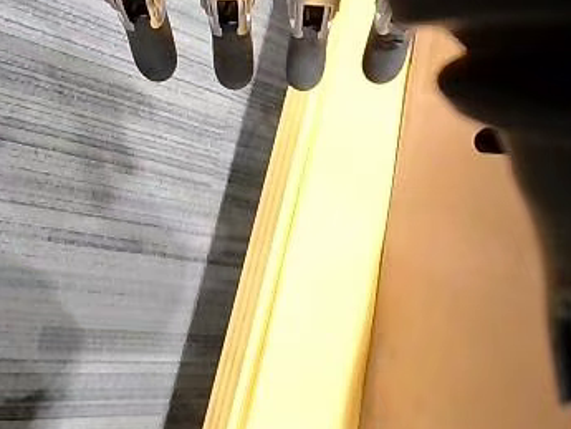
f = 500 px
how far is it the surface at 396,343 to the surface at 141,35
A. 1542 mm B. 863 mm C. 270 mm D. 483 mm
D
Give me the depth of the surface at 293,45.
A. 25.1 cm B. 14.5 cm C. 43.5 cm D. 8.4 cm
B
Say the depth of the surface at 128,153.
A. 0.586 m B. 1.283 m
A
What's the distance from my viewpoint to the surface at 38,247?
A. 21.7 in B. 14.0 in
A
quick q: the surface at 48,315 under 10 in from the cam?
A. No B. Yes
A
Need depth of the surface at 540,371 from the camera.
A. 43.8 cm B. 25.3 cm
A
